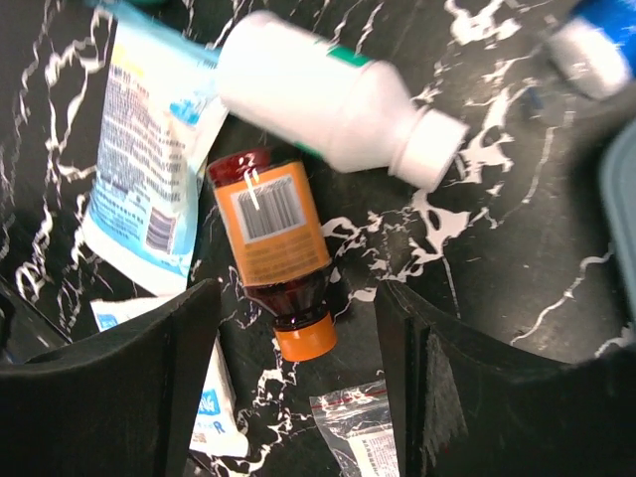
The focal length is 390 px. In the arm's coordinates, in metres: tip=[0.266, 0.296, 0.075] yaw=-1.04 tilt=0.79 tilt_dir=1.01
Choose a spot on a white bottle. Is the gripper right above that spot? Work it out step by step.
White bottle: pixel (336, 103)
Spot straight below the gripper: (326, 267)
Error right in the image ≈ 0.009 m
Error up in the image ≈ 0.067 m
Image right, in the arm's axes = (cos(yaw), sin(yaw)) = (cos(-1.04), sin(-1.04)) = (0.506, -0.862)
Image up, in the arm's axes = (-sin(yaw), cos(yaw)) = (0.862, 0.506)
Move = error right * image right + error up * image up = 0.009 * (0.506, -0.862) + 0.067 * (0.862, 0.506) = (0.062, 0.026) m
Goal = tip + move = (0.266, 0.296) + (0.062, 0.026) = (0.328, 0.322) m
Length of the move = sqrt(0.062^2 + 0.026^2) = 0.067 m
Lined up (within 0.02 m)? 0.067 >= 0.02, so no
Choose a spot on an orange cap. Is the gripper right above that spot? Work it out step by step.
Orange cap: pixel (308, 343)
Spot straight below the gripper: (326, 267)
Error right in the image ≈ -0.006 m
Error up in the image ≈ -0.036 m
Image right, in the arm's axes = (cos(yaw), sin(yaw)) = (cos(-1.04), sin(-1.04)) = (0.506, -0.862)
Image up, in the arm's axes = (-sin(yaw), cos(yaw)) = (0.862, 0.506)
Move = error right * image right + error up * image up = -0.006 * (0.506, -0.862) + (-0.036) * (0.862, 0.506) = (-0.034, -0.013) m
Goal = tip + move = (0.266, 0.296) + (-0.034, -0.013) = (0.232, 0.283) m
Length of the move = sqrt((-0.034)^2 + (-0.013)^2) = 0.036 m
Lined up (within 0.02 m)? 0.036 >= 0.02, so no
